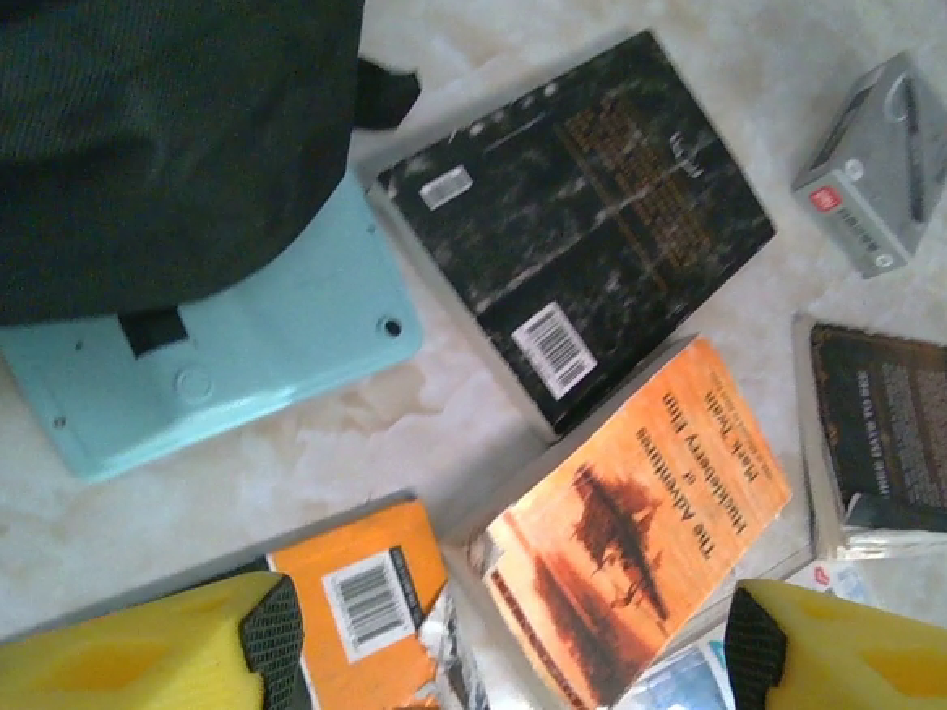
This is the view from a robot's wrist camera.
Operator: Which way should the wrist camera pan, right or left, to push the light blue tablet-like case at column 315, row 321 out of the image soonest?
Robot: right
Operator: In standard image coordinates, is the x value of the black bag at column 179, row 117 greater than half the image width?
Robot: no
